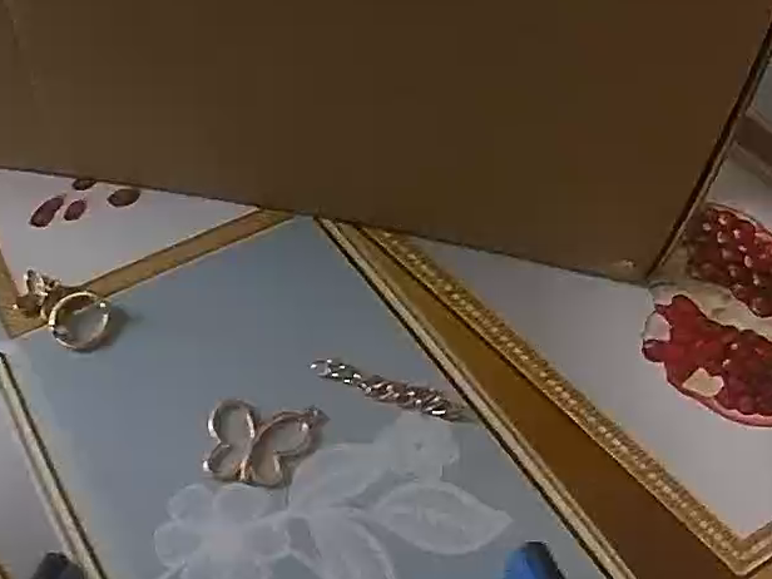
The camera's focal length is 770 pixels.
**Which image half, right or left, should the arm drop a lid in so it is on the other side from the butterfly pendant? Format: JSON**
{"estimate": "right"}

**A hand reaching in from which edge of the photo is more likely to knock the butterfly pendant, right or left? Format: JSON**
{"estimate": "left"}

